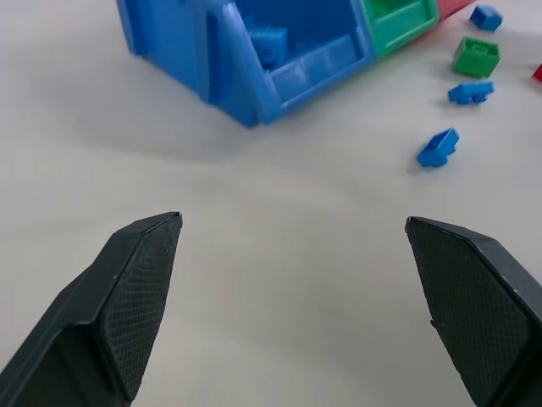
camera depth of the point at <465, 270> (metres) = 0.072
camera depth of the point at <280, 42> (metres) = 0.202
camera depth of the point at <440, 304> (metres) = 0.082
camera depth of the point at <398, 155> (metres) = 0.238
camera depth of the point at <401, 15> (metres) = 0.287
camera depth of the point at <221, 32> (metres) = 0.194
